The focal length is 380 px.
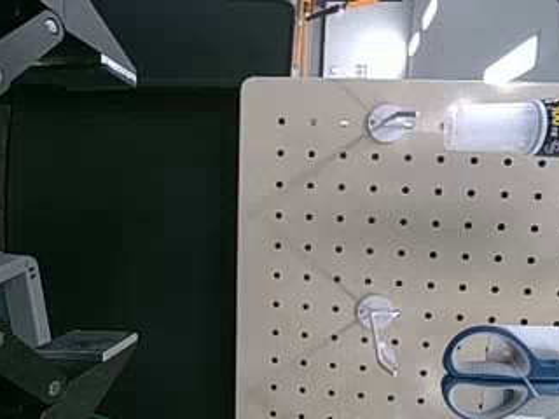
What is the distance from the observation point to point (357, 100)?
0.335 meters

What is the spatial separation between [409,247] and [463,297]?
69 mm

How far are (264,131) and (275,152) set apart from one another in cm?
2.2

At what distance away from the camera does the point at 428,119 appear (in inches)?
12.81

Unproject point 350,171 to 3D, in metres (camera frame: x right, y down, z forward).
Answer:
(0.065, -0.034, 0.341)

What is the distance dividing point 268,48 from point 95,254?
305 millimetres

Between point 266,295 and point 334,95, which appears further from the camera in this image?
point 266,295

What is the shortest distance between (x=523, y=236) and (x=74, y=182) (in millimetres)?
474

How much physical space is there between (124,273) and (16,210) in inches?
5.91

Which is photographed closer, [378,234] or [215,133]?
[378,234]

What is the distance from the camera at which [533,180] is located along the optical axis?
313 millimetres

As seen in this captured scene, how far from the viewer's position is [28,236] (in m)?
0.466

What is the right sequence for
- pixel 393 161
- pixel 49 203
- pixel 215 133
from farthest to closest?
pixel 49 203
pixel 215 133
pixel 393 161

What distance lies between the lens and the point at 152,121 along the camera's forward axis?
1.420 ft

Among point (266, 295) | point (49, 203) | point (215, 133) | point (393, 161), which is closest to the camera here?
point (393, 161)

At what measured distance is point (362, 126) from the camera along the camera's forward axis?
0.336 m

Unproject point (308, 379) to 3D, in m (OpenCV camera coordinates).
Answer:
(0.029, 0.168, 0.369)

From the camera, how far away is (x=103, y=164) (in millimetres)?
448

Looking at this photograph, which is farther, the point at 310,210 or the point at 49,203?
the point at 49,203

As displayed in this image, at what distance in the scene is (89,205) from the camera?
0.452 metres

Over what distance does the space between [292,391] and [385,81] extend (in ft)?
1.018

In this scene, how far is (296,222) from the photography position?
355 mm

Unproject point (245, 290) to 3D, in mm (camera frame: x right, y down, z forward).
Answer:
(-32, 79, 372)
